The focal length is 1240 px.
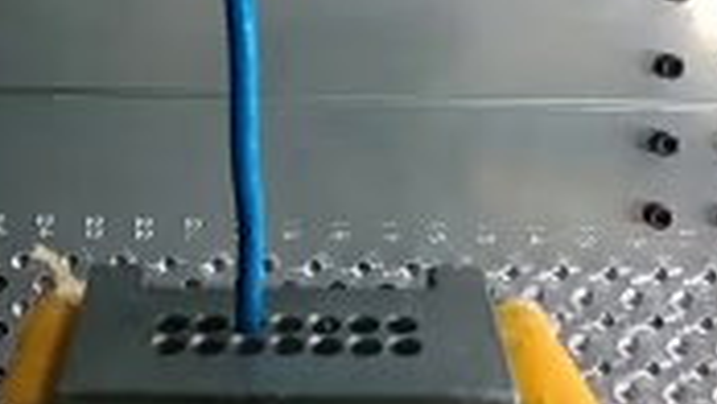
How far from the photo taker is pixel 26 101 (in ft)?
1.598

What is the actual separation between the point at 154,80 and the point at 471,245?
5.73 inches

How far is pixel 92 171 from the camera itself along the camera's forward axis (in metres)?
0.495

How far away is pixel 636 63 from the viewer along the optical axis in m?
0.498

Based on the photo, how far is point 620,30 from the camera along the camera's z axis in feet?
1.624

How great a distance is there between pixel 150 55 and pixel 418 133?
0.367ft

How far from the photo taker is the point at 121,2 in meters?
0.480

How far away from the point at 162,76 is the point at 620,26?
182mm

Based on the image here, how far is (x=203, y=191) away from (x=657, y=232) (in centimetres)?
18.5

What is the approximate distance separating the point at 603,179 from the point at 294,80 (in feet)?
0.430

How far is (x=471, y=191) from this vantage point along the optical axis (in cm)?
50.7

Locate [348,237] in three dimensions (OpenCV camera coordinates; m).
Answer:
(-0.004, 0.014, 0.508)

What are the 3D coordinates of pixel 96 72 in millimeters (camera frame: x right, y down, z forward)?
(-104, -52, 486)

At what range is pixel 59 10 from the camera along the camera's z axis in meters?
0.480

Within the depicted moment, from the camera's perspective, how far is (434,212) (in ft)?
1.666

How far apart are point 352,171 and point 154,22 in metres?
0.099

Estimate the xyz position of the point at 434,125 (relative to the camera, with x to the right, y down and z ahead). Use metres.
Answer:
(0.031, -0.031, 0.500)

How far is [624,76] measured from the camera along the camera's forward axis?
0.499 metres
